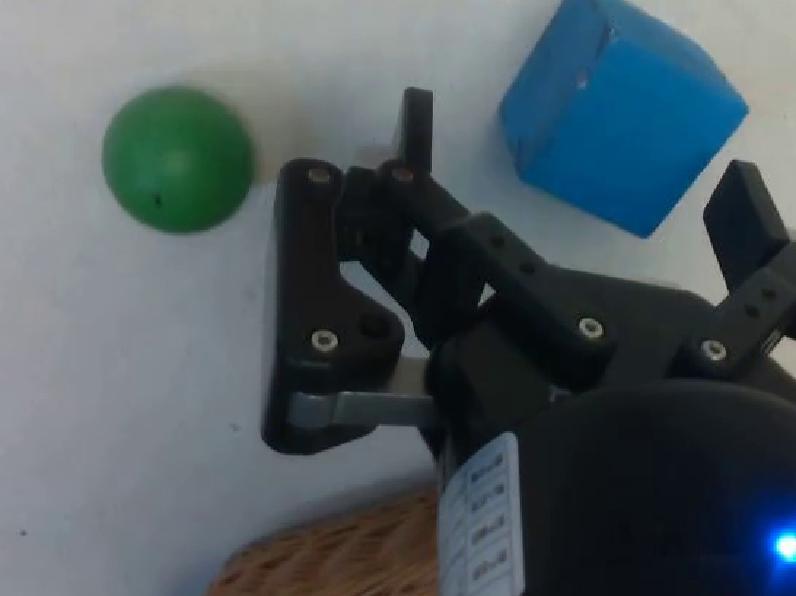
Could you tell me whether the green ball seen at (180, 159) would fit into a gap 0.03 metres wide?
no
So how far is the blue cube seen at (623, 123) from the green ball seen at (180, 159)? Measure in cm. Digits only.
12.4
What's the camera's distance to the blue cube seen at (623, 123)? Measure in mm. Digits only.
240
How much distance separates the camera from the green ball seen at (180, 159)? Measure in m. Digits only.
0.252
